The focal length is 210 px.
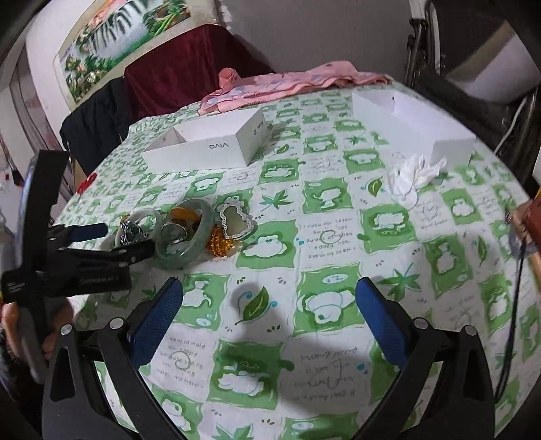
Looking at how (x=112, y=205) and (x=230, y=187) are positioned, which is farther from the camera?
(x=112, y=205)

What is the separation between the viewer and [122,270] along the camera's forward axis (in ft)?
0.434

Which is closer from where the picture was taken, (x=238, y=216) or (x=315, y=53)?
(x=238, y=216)

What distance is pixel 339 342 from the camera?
0.334 feet

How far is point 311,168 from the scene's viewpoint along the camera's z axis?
21.5 centimetres

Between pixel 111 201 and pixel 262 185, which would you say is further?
pixel 111 201

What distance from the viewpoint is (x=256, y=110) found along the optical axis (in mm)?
278

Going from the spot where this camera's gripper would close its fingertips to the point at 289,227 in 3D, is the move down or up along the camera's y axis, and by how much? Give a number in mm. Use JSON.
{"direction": "up", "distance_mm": 32}

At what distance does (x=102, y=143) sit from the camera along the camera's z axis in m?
0.765

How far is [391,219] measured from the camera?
149mm

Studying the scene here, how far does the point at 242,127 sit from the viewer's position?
0.232m

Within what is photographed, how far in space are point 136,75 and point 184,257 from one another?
2.747ft

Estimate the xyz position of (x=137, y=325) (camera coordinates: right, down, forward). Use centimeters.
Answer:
(-5.2, 4.1, 6.2)

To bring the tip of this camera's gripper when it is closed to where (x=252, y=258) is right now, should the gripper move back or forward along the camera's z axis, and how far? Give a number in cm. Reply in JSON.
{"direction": "forward", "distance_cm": 2.9}

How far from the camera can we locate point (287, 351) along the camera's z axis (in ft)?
0.346

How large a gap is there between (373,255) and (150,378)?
188 mm

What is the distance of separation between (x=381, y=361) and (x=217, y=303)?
0.116 meters

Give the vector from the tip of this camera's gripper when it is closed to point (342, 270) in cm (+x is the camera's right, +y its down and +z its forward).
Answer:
(4.9, -0.3, 0.4)

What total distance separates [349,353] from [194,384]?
100mm

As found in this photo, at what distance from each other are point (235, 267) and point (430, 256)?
0.493 feet

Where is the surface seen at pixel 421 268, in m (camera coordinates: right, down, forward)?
(0.107, 0.033, 0.114)

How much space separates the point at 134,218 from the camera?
236 millimetres

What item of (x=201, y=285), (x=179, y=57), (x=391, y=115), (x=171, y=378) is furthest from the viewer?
(x=179, y=57)

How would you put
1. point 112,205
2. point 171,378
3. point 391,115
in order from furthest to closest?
point 112,205 → point 391,115 → point 171,378

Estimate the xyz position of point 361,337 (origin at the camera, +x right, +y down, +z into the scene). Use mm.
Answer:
(55, 68, 100)

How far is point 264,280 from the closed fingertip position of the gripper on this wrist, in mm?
16

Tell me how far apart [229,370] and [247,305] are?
1.85 inches
